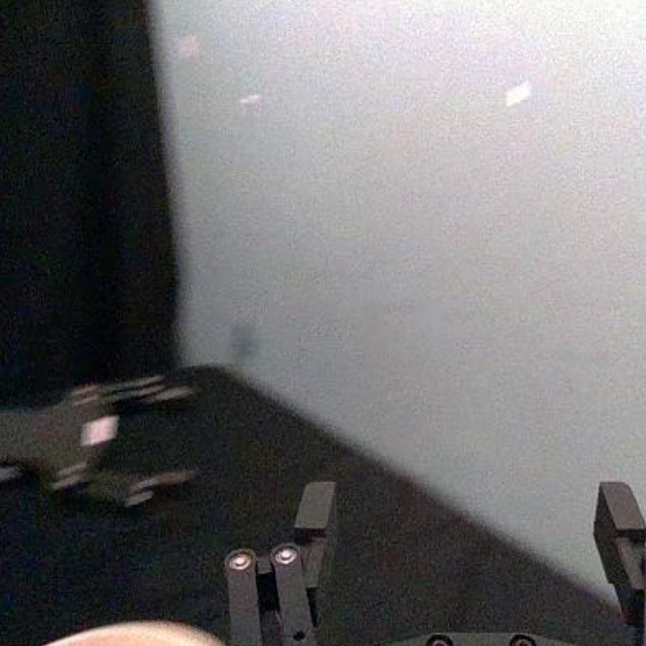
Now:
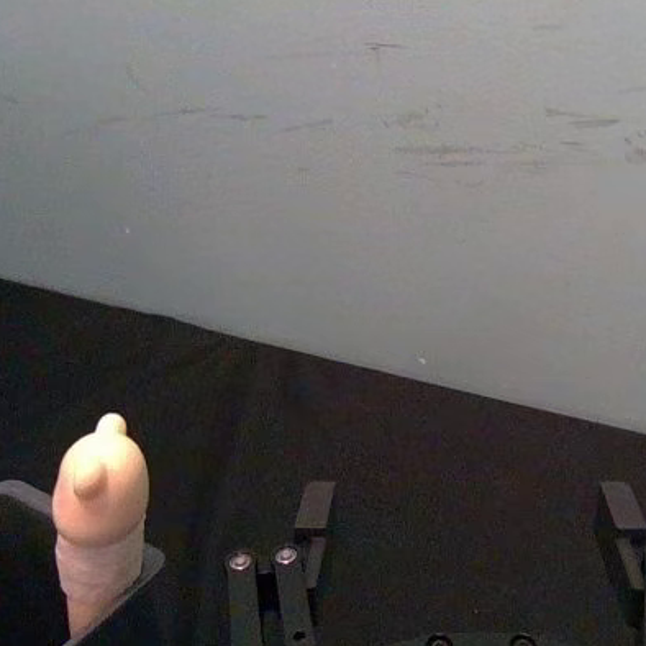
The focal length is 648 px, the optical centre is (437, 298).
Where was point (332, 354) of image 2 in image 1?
[558, 561]
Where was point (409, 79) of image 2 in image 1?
out of view
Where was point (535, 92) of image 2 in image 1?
out of view
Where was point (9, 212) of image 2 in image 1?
[305, 353]
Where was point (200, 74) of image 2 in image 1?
[491, 292]
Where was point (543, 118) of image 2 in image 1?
out of view
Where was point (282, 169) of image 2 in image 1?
[547, 387]
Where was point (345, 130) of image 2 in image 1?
[612, 370]
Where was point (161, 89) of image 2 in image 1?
[454, 295]
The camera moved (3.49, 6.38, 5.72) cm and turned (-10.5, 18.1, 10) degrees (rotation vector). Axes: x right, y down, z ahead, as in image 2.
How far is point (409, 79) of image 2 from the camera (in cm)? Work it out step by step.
Match in image 1: out of view, so can't triangulate
Depth by eye ≈ 37.6 cm
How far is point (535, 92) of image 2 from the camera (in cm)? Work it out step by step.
Match in image 1: out of view, so can't triangulate
Depth by eye ≈ 34.5 cm
